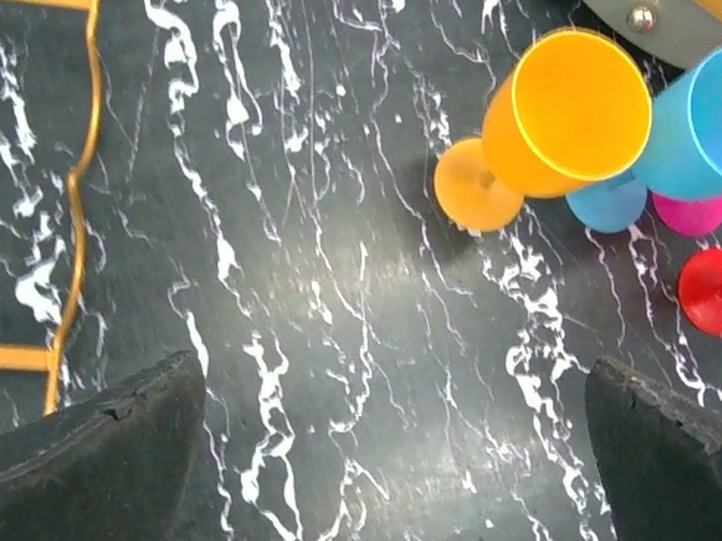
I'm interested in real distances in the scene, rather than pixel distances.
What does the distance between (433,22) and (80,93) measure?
0.891 ft

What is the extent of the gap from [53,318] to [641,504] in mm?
423

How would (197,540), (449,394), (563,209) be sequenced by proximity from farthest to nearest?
(563,209) > (449,394) > (197,540)

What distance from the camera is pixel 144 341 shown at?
1.479 ft

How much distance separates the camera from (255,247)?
1.540ft

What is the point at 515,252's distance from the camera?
49.7 centimetres

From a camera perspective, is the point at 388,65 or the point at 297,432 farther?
the point at 388,65

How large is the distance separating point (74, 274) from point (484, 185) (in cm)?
30.4

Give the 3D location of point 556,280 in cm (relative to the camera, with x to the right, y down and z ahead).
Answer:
(15.7, 0.8, 49.9)

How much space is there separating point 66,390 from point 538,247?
0.360m

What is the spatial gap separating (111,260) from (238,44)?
18.6 cm

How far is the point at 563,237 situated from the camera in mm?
504

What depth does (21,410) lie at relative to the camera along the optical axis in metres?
0.434

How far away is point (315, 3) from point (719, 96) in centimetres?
30.2

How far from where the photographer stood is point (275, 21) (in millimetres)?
494

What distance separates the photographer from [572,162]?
0.400 meters

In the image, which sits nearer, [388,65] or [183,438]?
[183,438]

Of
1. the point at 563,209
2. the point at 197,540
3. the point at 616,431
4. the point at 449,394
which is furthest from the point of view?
the point at 563,209

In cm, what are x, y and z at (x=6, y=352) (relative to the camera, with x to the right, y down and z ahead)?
(-23.4, 5.4, 43.4)

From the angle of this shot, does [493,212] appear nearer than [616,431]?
No

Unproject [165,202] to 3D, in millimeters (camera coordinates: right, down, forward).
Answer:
(-138, -49, 465)

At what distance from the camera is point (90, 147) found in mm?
456

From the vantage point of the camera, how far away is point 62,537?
0.293ft
